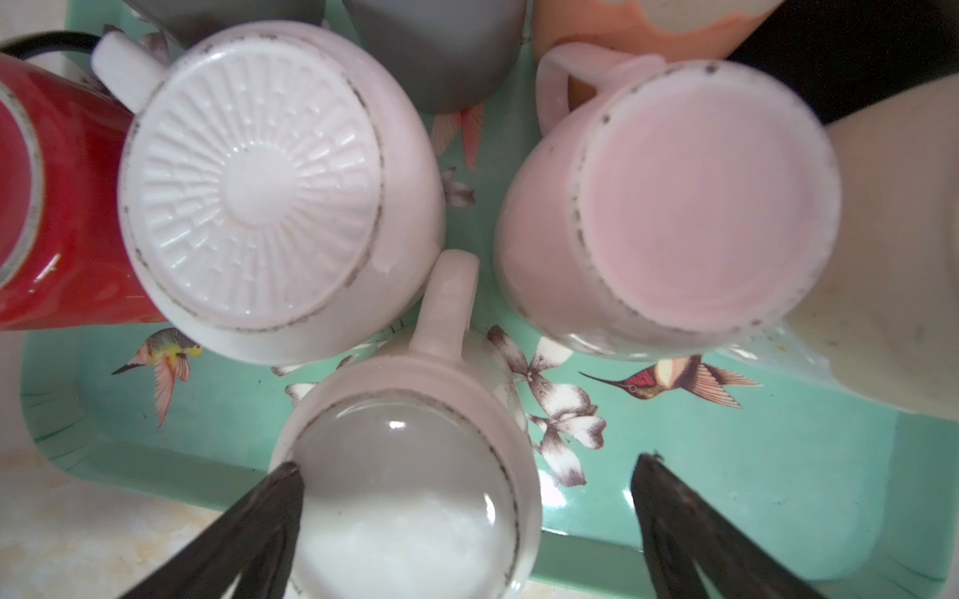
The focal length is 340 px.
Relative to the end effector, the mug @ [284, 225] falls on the left.
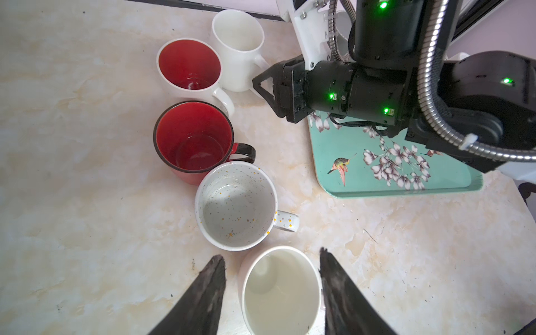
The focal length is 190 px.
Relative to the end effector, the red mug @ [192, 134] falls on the left.
